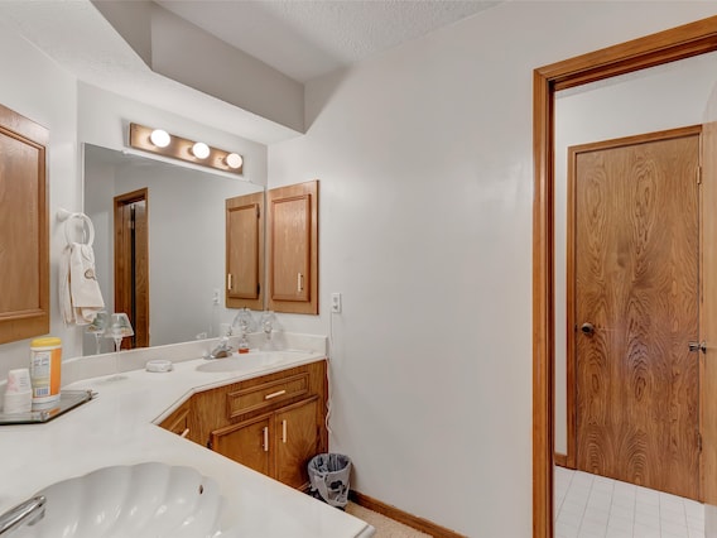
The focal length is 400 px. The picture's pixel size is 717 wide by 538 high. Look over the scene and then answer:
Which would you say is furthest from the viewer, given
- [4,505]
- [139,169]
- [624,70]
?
[139,169]

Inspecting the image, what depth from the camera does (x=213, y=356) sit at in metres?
2.33

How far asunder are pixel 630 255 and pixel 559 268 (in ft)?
1.36

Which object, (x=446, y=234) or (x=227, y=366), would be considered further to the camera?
(x=227, y=366)

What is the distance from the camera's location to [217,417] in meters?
1.83

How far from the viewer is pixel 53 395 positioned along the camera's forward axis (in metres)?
1.40

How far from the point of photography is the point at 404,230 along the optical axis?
212 cm

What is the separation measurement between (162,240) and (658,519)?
10.2 ft

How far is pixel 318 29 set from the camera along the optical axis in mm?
2007

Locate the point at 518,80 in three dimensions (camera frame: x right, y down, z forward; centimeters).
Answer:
(71, -83, 177)

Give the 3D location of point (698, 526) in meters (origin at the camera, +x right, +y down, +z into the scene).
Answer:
(1.76, 1.33, 2.05)

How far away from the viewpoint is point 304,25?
1.98 meters

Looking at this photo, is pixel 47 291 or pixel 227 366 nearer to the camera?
pixel 47 291

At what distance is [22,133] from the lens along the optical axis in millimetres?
1480

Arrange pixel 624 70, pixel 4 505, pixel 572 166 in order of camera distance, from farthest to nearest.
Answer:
pixel 572 166
pixel 624 70
pixel 4 505

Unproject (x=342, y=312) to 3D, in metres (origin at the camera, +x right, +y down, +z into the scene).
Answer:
(-0.09, 0.26, 2.38)

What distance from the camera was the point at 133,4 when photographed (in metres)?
1.64

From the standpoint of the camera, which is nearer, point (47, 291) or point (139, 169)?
point (47, 291)

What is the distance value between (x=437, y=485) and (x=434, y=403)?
1.31ft

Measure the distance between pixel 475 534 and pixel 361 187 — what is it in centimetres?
183

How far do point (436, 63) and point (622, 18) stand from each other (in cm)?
80

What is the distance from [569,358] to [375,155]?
6.04 feet

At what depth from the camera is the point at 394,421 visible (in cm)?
215
